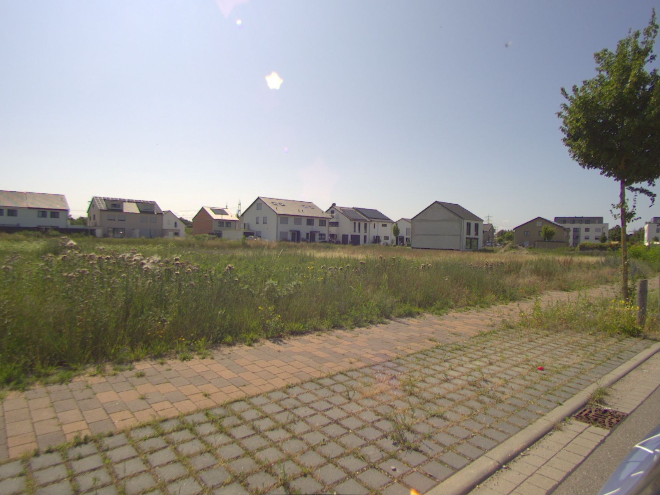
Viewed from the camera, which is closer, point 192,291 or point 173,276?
point 192,291

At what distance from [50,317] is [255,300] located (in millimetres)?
2664

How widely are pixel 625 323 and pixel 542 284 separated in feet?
16.8

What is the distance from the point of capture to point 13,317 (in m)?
4.33

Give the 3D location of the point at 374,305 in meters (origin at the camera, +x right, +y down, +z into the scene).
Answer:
(0.79, 0.99, 7.35)

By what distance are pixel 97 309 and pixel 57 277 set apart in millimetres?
1376

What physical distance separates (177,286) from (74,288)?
1583 mm

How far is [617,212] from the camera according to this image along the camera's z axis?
28.7ft

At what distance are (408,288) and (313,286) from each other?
243 centimetres

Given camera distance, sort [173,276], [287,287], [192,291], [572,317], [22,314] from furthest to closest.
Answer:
[572,317]
[287,287]
[173,276]
[192,291]
[22,314]

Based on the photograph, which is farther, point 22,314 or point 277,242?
point 277,242

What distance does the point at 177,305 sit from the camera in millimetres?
5417

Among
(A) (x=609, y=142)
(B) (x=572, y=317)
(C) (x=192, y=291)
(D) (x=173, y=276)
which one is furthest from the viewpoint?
(A) (x=609, y=142)

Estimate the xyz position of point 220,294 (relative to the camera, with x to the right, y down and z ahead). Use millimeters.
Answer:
(-1611, 664, 5975)

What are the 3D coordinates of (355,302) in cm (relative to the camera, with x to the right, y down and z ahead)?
(45, 95, 735)

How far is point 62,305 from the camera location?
4625mm

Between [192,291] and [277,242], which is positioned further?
[277,242]

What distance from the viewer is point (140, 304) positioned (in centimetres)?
520

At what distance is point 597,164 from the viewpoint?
9.38 m

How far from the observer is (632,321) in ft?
23.4

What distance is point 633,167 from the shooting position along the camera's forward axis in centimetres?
865

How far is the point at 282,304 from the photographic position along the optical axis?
636cm

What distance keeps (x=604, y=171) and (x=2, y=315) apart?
1065 centimetres
